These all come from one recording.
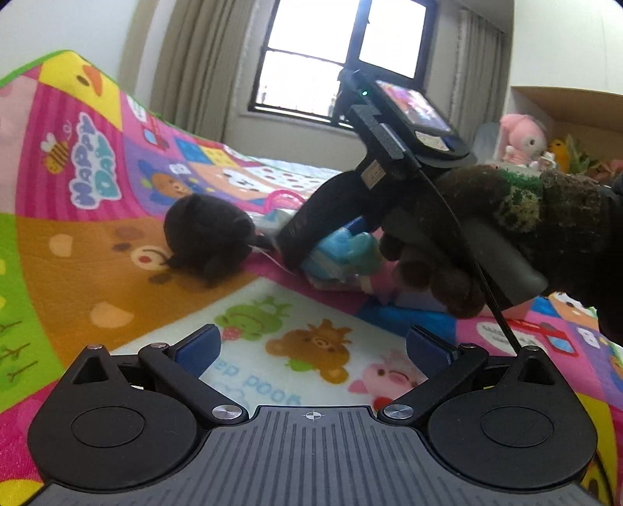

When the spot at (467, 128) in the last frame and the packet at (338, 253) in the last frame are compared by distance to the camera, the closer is the packet at (338, 253) in the last frame.
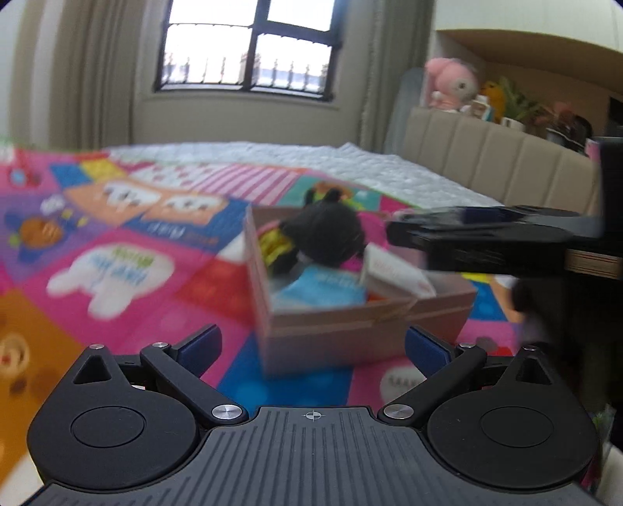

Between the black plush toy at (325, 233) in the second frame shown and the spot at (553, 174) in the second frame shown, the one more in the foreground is the black plush toy at (325, 233) in the second frame shown.
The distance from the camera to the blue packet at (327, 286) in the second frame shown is 9.7in.
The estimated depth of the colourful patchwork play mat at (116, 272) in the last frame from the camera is 11.1in.
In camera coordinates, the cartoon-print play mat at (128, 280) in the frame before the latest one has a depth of 8.3in.
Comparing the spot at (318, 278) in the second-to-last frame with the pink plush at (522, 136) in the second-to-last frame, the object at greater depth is the pink plush at (522, 136) in the second-to-last frame.
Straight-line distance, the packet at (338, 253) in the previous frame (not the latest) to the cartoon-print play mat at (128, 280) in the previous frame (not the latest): 7.1in.
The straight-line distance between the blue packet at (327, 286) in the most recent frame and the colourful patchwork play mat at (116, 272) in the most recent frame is 9.5in.
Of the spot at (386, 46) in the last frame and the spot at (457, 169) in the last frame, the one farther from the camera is the spot at (386, 46) in the last frame.
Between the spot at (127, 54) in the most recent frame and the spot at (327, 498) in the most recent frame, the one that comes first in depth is the spot at (327, 498) in the most recent frame.
